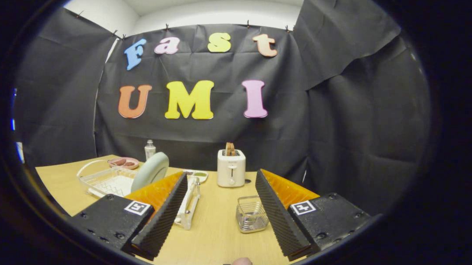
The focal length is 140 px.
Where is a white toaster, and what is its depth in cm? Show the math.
Pixel: (231, 169)
Edges: (217, 168), (245, 168)
Size in the image = 245 - 217 = 28 px
True size ≈ 12.0 cm
Distance = focal length * true size / size in the image = 140 * 12.0 / 28 = 60.0 cm
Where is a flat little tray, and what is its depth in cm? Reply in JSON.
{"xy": [198, 174], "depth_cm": 70.1}
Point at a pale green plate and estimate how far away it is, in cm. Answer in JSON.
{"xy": [151, 170], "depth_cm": 30.7}
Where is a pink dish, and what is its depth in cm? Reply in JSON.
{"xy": [125, 162], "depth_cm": 70.1}
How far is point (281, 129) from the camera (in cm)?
94.9
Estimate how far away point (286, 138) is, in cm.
92.9
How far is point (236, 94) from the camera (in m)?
0.977
